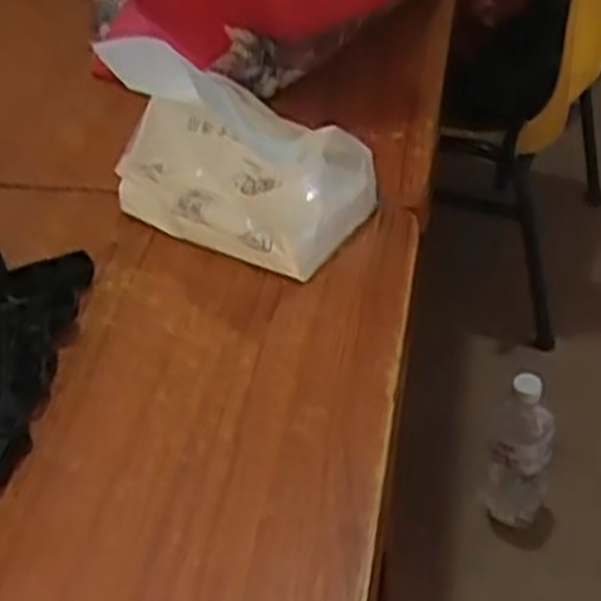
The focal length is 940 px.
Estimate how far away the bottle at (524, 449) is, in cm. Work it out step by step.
Edges: (534, 373), (508, 526)
Actual size: about 17.5 cm
Size in the image = sqrt((534 - 508)^2 + (526 - 373)^2) = 155 px
Distance from the camera = focal length * actual size / size in the image = 940 * 17.5 / 155 = 106.1 cm
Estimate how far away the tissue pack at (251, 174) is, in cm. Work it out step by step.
Edges: (93, 52), (377, 190)
Actual size: about 17.9 cm
Size in the image = sqrt((377 - 93)^2 + (190 - 52)^2) = 316 px
Distance from the camera = focal length * actual size / size in the image = 940 * 17.9 / 316 = 53.2 cm
